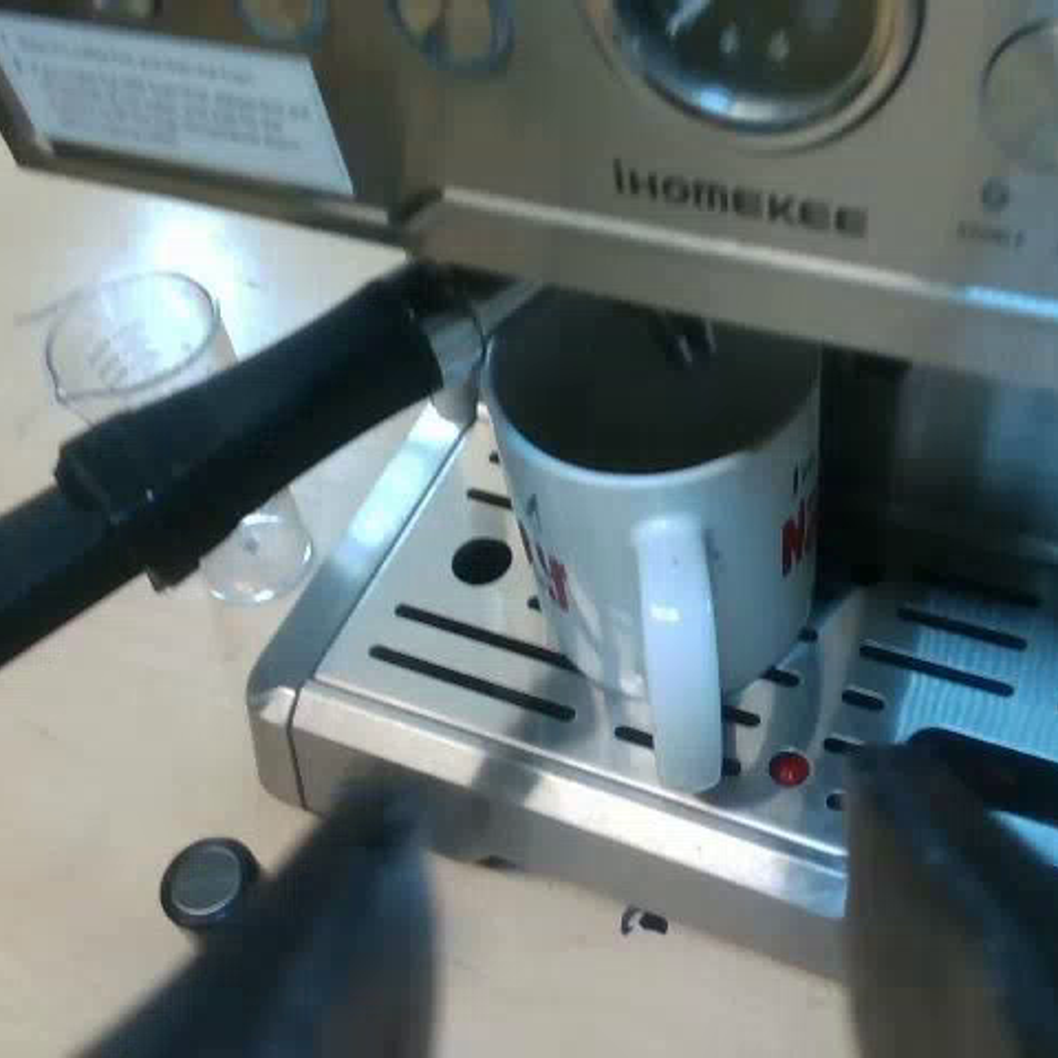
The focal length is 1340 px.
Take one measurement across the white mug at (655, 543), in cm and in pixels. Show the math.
True size ≈ 7.7 cm
Opposite edges: (522, 538), (814, 549)
Size in pixels = √((814 - 522)² + (549 - 538)²) = 292 px
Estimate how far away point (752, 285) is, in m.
0.21
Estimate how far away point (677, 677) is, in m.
0.29
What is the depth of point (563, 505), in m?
0.31
